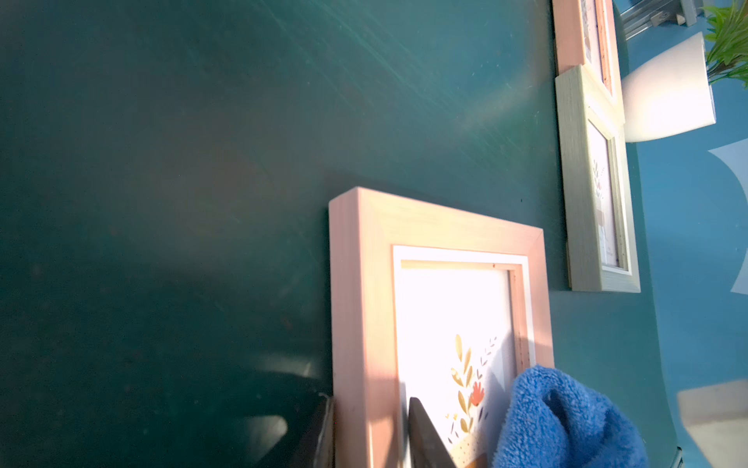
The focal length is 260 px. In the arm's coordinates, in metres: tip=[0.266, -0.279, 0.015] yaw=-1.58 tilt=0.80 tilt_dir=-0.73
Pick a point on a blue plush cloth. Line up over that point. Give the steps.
Blue plush cloth: pixel (565, 426)
Spot straight below the gripper: (371, 390)
Gap right in the image ≈ 0.084 m
Gap up in the image ≈ -0.024 m
Image right, in the arm's axes = (cos(yaw), sin(yaw)) = (cos(-1.58), sin(-1.58)) = (-0.009, -1.000)
Image up, in the arm's axes = (-sin(yaw), cos(yaw)) = (1.000, -0.009)
Move = gap right · image right + gap up · image up = 0.084 · (-0.009, -1.000) + (-0.024) · (1.000, -0.009) = (-0.025, -0.084) m
Target = tip + move = (0.266, -0.279) + (-0.025, -0.084) = (0.241, -0.363) m
Length of the move = √((-0.025)² + (-0.084)²) = 0.088 m
Lined up to begin with (within 0.02 m)? 0.088 ≥ 0.02, so no
